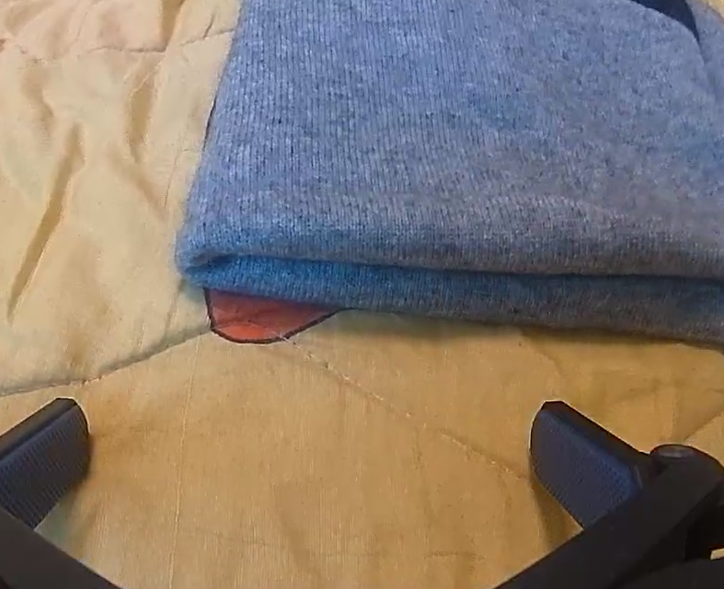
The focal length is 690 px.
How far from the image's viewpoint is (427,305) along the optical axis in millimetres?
173

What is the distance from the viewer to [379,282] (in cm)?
17.0

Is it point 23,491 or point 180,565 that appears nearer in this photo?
point 23,491

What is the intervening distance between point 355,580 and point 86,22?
0.742 ft

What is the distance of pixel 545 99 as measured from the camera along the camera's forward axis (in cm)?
20.1

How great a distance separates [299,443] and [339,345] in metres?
0.03

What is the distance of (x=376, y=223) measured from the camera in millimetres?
161

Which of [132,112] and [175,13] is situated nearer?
[132,112]

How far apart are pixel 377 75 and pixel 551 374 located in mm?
99

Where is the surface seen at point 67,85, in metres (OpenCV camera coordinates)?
(-0.102, -0.072, 0.215)

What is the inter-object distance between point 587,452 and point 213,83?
0.18 metres

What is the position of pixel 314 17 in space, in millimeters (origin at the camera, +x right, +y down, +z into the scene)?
(-14, -86, 203)

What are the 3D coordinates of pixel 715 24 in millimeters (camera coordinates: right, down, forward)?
(156, -113, 254)

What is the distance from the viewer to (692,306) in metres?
0.18

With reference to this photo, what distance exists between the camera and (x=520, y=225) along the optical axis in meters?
0.17

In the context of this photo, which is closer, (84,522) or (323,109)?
(84,522)

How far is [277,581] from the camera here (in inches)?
5.13

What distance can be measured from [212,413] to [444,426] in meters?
0.05

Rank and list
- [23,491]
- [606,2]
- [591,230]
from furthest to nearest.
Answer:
[606,2] > [591,230] > [23,491]

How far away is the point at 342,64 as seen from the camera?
19.6 cm

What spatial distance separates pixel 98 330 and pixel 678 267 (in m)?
0.15

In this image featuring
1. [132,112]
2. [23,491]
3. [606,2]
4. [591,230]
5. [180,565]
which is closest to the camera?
[23,491]

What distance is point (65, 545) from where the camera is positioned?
0.412 feet
